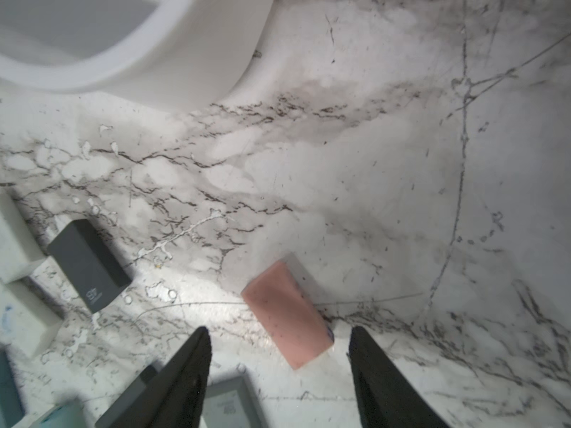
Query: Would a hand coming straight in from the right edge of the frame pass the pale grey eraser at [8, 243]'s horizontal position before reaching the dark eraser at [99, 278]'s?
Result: no
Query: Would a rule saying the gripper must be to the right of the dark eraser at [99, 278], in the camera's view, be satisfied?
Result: yes
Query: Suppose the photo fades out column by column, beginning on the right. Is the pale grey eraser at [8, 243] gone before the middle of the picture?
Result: no
